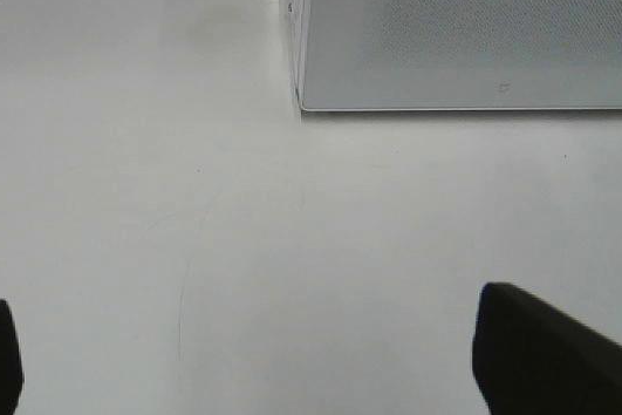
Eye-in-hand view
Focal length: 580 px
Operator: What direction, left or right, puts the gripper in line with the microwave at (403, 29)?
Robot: right
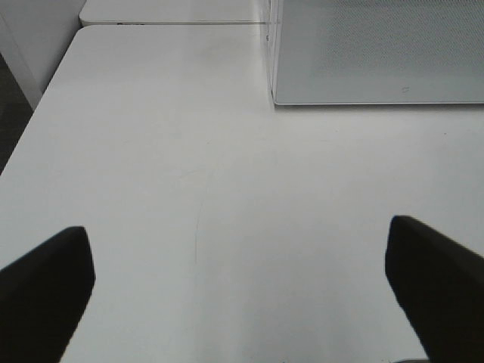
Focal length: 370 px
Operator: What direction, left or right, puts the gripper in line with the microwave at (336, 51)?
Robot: right
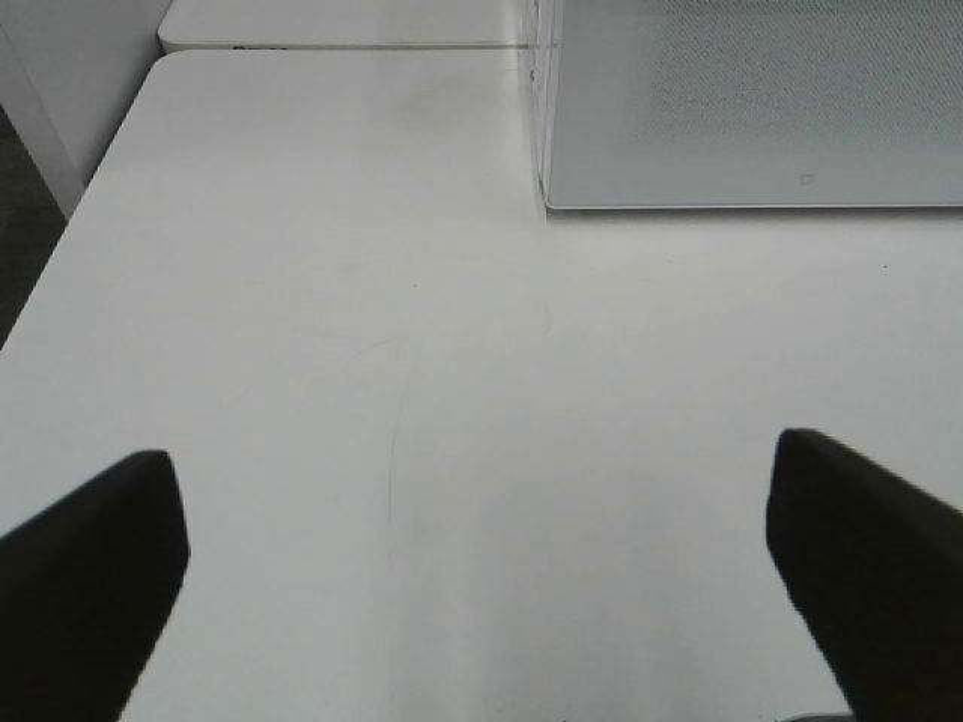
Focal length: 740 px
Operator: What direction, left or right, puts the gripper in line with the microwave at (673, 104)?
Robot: right
